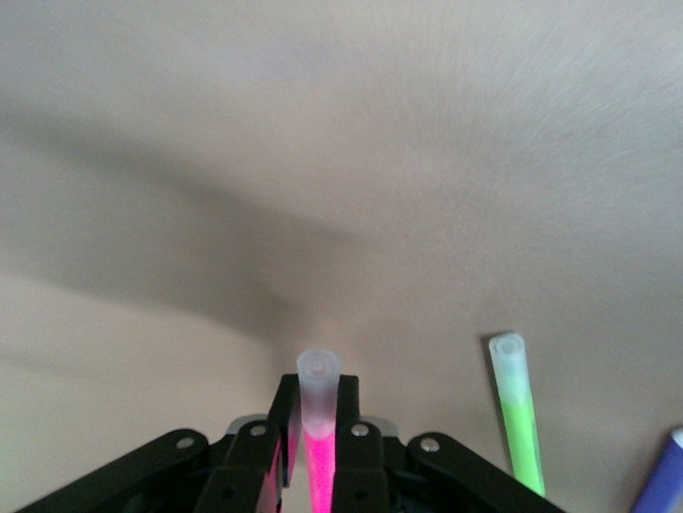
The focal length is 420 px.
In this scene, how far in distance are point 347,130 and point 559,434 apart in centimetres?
20.1

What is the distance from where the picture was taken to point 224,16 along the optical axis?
130 millimetres

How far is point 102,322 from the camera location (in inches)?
7.80

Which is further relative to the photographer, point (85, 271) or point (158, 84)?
point (85, 271)

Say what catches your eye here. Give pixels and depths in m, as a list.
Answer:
- purple marker (662, 481): 0.223 m
- green marker (517, 417): 0.211 m

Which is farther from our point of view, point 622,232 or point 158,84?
point 622,232

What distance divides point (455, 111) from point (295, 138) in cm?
5.7

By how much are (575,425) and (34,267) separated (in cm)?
28.1

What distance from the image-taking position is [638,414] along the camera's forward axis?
21.6cm

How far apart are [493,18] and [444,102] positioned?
0.091 ft

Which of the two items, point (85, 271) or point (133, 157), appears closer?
point (133, 157)

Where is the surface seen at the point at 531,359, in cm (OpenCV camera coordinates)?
(9.1, 4.8, 20.0)

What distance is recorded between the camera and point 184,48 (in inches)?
5.34

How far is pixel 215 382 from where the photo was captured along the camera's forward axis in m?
0.216

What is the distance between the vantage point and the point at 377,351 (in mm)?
201

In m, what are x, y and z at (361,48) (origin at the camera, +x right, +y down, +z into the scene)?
(0.005, -0.069, 0.134)

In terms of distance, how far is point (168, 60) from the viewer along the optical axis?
138mm

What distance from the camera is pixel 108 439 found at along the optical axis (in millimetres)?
246
